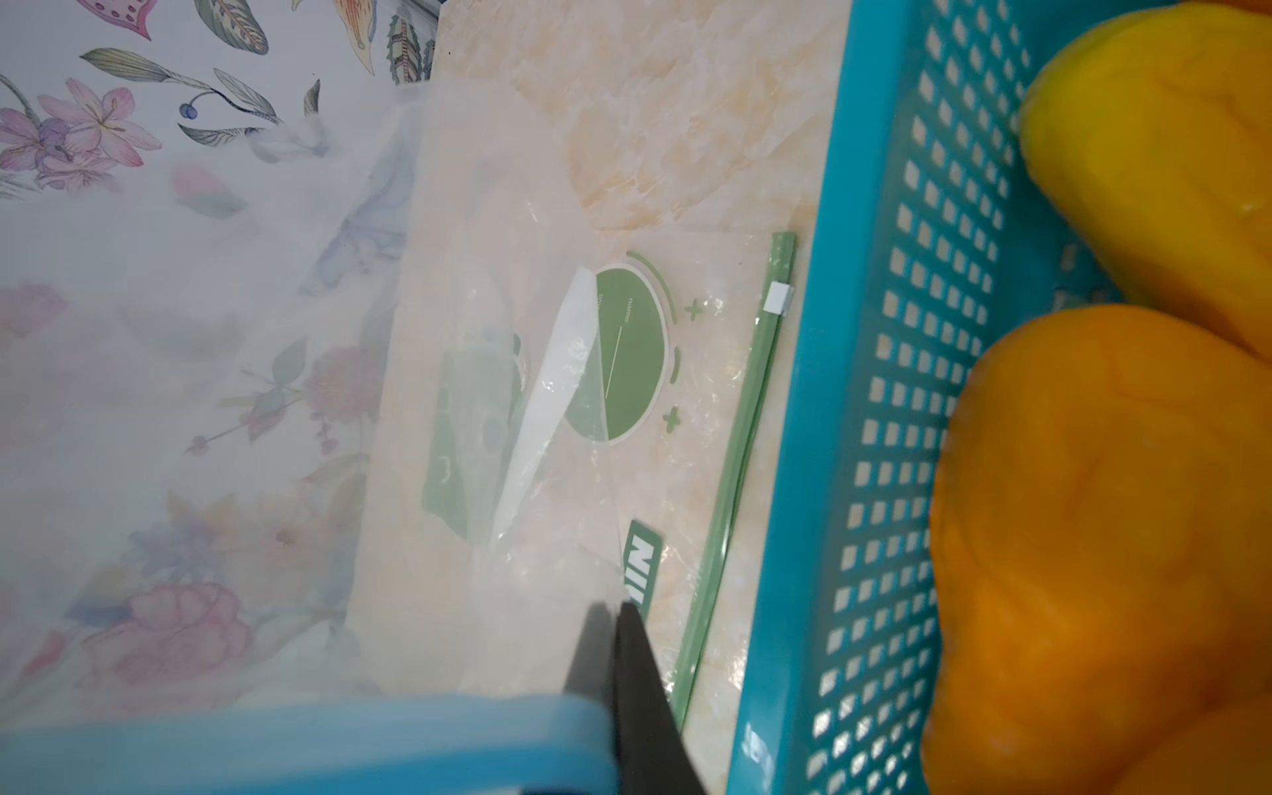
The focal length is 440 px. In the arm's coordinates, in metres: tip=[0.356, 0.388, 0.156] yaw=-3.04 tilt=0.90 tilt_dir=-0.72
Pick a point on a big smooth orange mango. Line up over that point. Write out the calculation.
Big smooth orange mango: at (1102, 501)
Going straight down, the gripper lands at: (827, 542)
Error right in the picture: about 0.081 m
Error up in the picture: about 0.027 m
Picture right, in the arm's axes = (cos(yaw), sin(yaw)) = (cos(-3.04), sin(-3.04)) = (-0.995, -0.101)
Picture up, in the arm's axes = (-sin(yaw), cos(yaw)) = (0.101, -0.995)
Move = error right * picture right + error up * picture up = 0.081 * (-0.995, -0.101) + 0.027 * (0.101, -0.995) = (-0.078, -0.035) m
Target = tip + move = (0.356, 0.388) + (-0.078, -0.035) = (0.278, 0.353) m
Length of the move = sqrt((-0.078)^2 + (-0.035)^2) = 0.085 m
Lined up before the move (within 0.02 m)? 0.085 >= 0.02, so no
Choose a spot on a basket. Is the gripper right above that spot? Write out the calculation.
Basket: at (947, 255)
Going straight down, the gripper lands at: (827, 542)
Error right in the picture: about 0.057 m
Error up in the picture: about 0.092 m
Picture right, in the arm's axes = (cos(yaw), sin(yaw)) = (cos(-3.04), sin(-3.04)) = (-0.995, -0.101)
Picture up, in the arm's axes = (-sin(yaw), cos(yaw)) = (0.101, -0.995)
Move = error right * picture right + error up * picture up = 0.057 * (-0.995, -0.101) + 0.092 * (0.101, -0.995) = (-0.047, -0.097) m
Target = tip + move = (0.356, 0.388) + (-0.047, -0.097) = (0.309, 0.291) m
Length of the move = sqrt((-0.047)^2 + (-0.097)^2) = 0.108 m
Lined up (within 0.02 m)? 0.108 >= 0.02, so no
